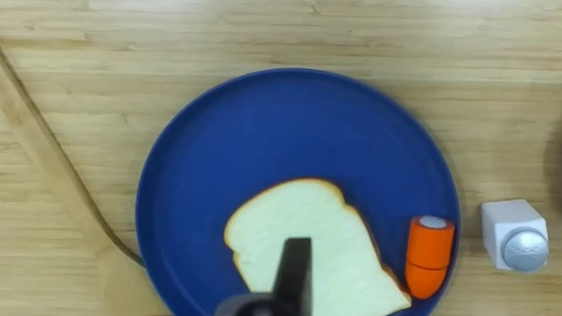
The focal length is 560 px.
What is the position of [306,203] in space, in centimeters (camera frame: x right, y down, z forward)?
(1.9, 3.4, 42.1)

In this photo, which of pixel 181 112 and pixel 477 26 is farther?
pixel 181 112

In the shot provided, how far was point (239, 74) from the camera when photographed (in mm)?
423

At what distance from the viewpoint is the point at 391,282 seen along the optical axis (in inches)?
16.79

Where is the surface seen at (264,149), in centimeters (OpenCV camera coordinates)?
(-1.1, -0.6, 43.7)

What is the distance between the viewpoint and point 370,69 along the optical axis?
1.339 feet

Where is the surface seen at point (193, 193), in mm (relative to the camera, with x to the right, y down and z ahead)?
(-67, 28, 453)

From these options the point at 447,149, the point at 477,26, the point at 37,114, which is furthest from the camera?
the point at 37,114

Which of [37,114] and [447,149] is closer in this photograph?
[447,149]

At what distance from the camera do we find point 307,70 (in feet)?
1.326

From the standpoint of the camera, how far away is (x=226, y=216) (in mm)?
455

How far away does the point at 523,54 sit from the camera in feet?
1.276

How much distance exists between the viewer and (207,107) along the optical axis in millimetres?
434

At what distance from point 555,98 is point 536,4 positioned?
69 millimetres

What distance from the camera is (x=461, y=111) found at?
0.406m

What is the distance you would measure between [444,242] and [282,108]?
0.157 metres

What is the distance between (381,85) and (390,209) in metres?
0.097

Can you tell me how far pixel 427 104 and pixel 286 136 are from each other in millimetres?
108

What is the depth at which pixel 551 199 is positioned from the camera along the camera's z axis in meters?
0.414

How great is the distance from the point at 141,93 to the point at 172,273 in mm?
144

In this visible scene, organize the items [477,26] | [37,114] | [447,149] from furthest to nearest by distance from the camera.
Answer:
[37,114], [447,149], [477,26]
